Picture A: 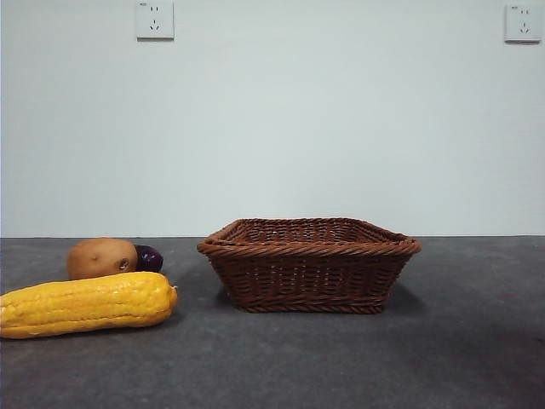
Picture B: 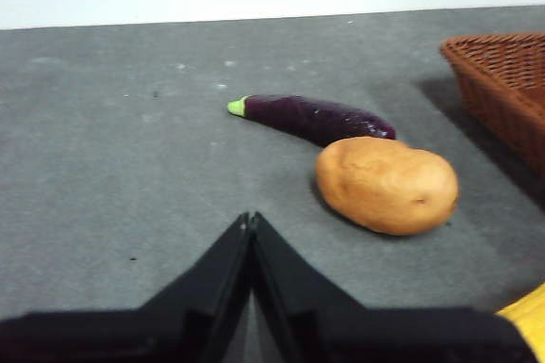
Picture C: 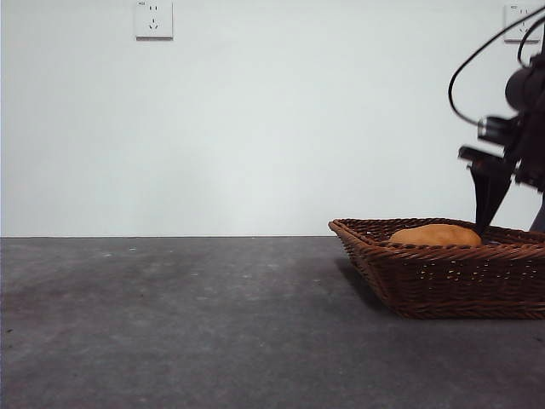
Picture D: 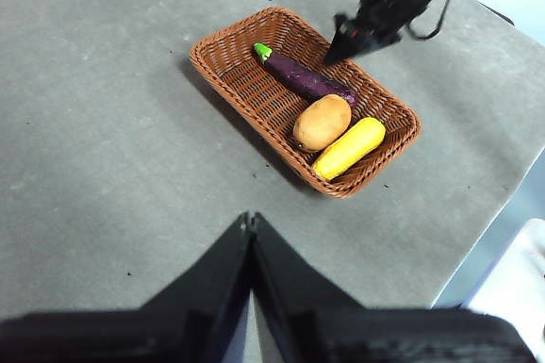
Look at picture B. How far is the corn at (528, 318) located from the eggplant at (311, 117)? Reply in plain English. Looks like 22.7 cm.
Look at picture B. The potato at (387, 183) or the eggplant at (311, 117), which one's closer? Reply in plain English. The potato is in front.
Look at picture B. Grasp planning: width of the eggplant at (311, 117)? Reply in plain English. 4.0 cm wide.
